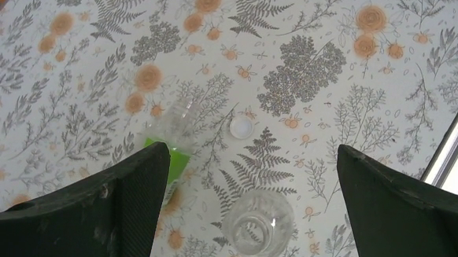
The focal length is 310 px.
<question>Claim one: the white cap at (x=241, y=126) sits left of the labelled bottle at (x=171, y=129). Claim two: the white cap at (x=241, y=126) sits right of the labelled bottle at (x=171, y=129). Which claim is false, the first claim or the second claim?
(A) the first claim
(B) the second claim</question>
<answer>(A) the first claim</answer>
<question>If we want the labelled bottle at (x=171, y=129) and the white cap at (x=241, y=126) less likely to touch, which way should the labelled bottle at (x=171, y=129) be nudged sideways in the picture, left or right?
(A) left
(B) right</question>
<answer>(A) left</answer>
